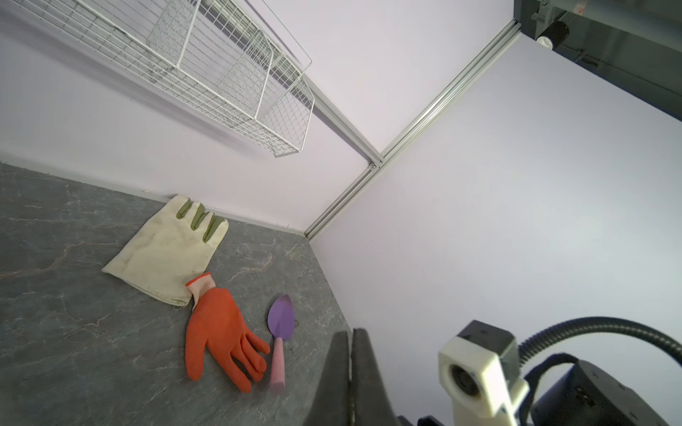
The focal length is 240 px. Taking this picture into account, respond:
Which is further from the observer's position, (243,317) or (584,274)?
(584,274)

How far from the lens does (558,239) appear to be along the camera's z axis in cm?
59.4

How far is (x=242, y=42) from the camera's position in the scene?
419 mm

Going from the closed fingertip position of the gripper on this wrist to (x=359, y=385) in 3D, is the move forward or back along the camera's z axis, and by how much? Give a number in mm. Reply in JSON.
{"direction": "back", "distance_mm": 26}

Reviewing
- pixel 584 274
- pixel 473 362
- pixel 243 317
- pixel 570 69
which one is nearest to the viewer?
pixel 473 362

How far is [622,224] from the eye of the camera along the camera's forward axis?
1.786 feet

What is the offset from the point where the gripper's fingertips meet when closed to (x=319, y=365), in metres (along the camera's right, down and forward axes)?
(-0.060, 0.288, 0.462)

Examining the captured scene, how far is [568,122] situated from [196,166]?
949 mm

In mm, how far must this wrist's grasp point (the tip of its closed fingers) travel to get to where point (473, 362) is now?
100

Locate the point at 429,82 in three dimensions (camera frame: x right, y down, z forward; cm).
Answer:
(26.0, -36.7, 73.5)

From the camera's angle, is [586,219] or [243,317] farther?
[586,219]

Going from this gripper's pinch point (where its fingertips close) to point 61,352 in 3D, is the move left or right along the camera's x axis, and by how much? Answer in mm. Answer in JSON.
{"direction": "left", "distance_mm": 333}

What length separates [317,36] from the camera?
1.553ft

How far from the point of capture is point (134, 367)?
318 millimetres

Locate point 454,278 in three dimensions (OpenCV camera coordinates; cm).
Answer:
(31.2, 18.3, 68.7)

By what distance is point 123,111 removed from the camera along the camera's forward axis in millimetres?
421

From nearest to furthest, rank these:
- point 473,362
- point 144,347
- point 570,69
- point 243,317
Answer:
point 473,362 < point 144,347 < point 243,317 < point 570,69

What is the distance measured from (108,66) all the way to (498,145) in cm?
89.3

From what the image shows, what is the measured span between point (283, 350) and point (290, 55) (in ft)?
1.849

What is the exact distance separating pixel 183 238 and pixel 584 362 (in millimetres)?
609

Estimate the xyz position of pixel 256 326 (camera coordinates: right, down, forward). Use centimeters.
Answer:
(-18.5, 22.8, 50.1)

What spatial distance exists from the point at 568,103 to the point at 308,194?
0.781 m

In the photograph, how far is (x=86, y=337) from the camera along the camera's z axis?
30.4 centimetres

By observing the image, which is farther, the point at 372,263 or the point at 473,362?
the point at 372,263

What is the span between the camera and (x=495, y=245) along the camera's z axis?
0.656 meters

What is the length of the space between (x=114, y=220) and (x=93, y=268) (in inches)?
3.92

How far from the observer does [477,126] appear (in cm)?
74.9
